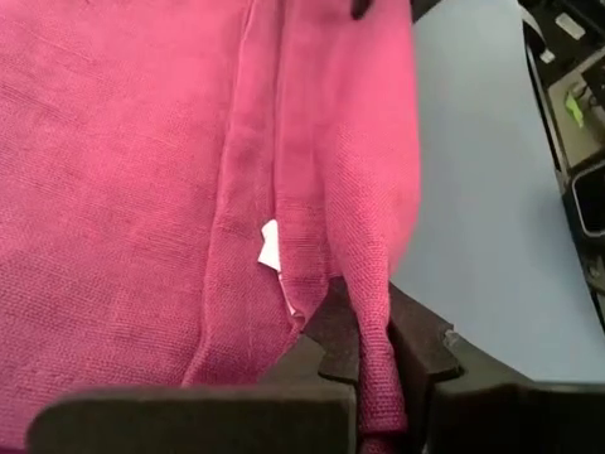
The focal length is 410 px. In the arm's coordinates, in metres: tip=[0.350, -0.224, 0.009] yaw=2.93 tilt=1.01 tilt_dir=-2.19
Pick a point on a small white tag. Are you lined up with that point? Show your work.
Small white tag: at (269, 256)
Where the gripper would land, going straight down: (308, 329)
Error right in the picture ≈ -0.017 m
Error up in the picture ≈ 0.019 m
Picture right, in the arm's axes = (cos(yaw), sin(yaw)) = (cos(2.93), sin(2.93)) = (-0.978, 0.210)
Picture up, in the arm's axes = (-sin(yaw), cos(yaw)) = (-0.210, -0.978)
Move = error right · picture right + error up · picture up = -0.017 · (-0.978, 0.210) + 0.019 · (-0.210, -0.978) = (0.013, -0.022) m
Target = tip + move = (0.350, -0.224) + (0.013, -0.022) = (0.363, -0.246) m
Length of the move = √(0.013² + (-0.022)²) = 0.026 m
Lined up (within 0.02 m)? 0.026 ≥ 0.02, so no
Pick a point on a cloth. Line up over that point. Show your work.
Cloth: at (136, 126)
Where the gripper would land, going straight down: (308, 329)
Error right in the picture ≈ -0.064 m
Error up in the picture ≈ 0.055 m
Picture right, in the arm's axes = (cos(yaw), sin(yaw)) = (cos(2.93), sin(2.93)) = (-0.978, 0.210)
Picture up, in the arm's axes = (-sin(yaw), cos(yaw)) = (-0.210, -0.978)
Move = error right · picture right + error up · picture up = -0.064 · (-0.978, 0.210) + 0.055 · (-0.210, -0.978) = (0.051, -0.067) m
Target = tip + move = (0.350, -0.224) + (0.051, -0.067) = (0.401, -0.291) m
Length of the move = √(0.051² + (-0.067)²) = 0.084 m
Lined up before the move (within 0.02 m)? 0.084 ≥ 0.02, so no
